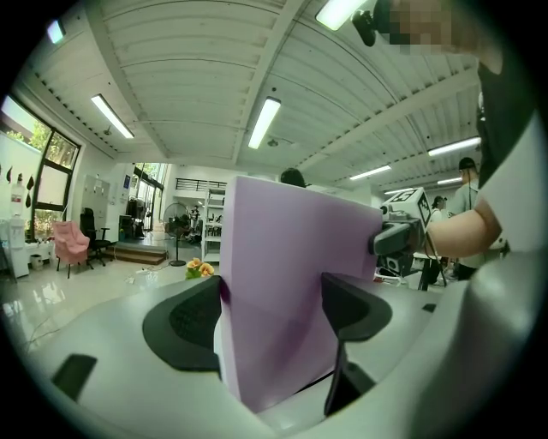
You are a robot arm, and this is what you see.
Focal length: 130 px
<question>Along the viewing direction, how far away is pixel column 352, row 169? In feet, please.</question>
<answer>Approx. 11.7 feet</answer>
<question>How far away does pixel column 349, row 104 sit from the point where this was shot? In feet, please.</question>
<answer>Approx. 4.7 feet</answer>
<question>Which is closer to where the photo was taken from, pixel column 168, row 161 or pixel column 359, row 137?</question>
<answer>Pixel column 359, row 137</answer>
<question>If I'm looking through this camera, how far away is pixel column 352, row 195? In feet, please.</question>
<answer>Approx. 15.7 feet</answer>
